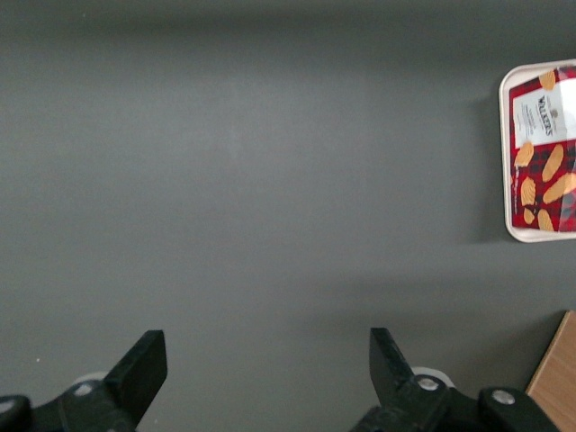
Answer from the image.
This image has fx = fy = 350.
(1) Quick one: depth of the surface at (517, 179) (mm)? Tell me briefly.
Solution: The surface at (517, 179) sits 524 mm from the camera.
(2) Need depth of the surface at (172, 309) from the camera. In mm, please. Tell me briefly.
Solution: From the viewpoint of this photo, the surface at (172, 309) is 595 mm away.
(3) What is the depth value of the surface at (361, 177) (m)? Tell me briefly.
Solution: From where the picture was taken, the surface at (361, 177) is about 0.554 m away.
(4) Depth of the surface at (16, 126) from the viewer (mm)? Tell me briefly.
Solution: The surface at (16, 126) has a depth from the camera of 578 mm.
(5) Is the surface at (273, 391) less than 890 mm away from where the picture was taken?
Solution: yes
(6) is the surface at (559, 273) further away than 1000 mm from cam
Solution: no
